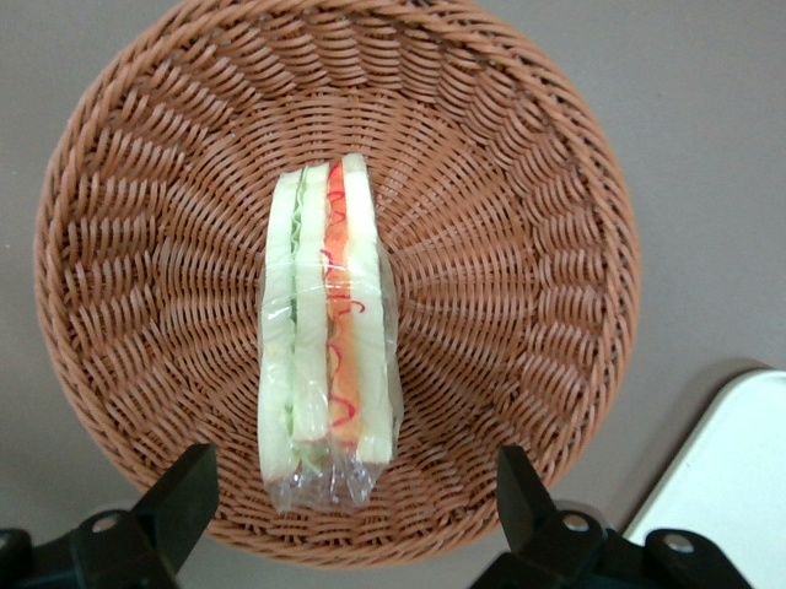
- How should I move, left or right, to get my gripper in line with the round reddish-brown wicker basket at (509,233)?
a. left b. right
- b.
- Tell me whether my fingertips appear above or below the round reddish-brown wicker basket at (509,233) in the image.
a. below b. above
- a.
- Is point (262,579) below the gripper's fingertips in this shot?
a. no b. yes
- b.
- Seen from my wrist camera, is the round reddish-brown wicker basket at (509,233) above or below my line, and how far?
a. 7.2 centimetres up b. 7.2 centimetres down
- a.
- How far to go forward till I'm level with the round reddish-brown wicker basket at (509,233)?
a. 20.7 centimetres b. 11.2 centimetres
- b.
